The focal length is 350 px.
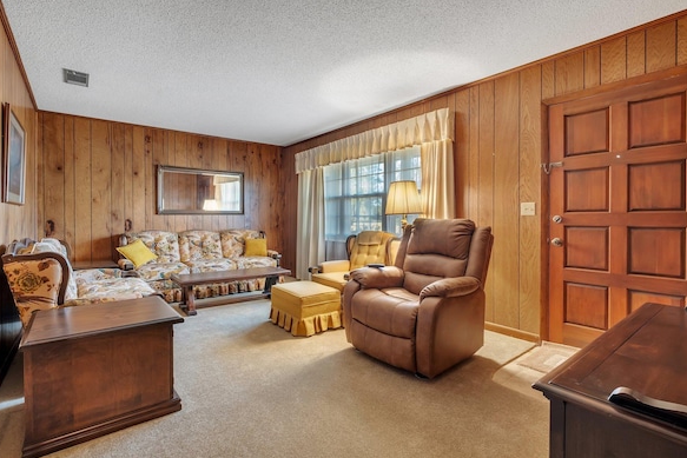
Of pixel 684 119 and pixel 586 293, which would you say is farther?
pixel 586 293

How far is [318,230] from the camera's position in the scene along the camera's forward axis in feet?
18.0

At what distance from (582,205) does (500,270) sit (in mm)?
879

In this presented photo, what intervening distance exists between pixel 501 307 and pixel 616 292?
2.96 feet

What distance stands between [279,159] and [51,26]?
4.17 meters

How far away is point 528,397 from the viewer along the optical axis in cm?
211

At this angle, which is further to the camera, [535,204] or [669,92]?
[535,204]

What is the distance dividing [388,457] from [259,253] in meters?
4.23

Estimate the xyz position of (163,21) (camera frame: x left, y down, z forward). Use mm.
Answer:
(1226, -1411, 2305)

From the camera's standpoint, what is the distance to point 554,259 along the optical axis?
117 inches

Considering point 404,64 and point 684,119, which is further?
point 404,64

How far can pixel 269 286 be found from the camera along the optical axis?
474 cm

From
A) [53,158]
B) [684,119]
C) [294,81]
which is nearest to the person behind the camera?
[684,119]

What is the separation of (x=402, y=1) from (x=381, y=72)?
1.02m

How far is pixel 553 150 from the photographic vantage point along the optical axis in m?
2.95

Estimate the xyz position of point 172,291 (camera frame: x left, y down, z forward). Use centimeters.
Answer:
(214, 78, 433)

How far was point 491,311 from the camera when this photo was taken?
3.35 metres

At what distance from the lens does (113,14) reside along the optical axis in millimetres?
2220

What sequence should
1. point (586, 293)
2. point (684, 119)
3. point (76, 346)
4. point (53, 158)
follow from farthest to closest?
point (53, 158), point (586, 293), point (684, 119), point (76, 346)

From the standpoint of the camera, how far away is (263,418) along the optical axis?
6.19ft

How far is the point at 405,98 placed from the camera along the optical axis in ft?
12.6

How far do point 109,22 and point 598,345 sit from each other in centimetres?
318

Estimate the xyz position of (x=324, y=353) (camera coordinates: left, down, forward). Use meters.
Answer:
(0.15, 0.99, 2.77)
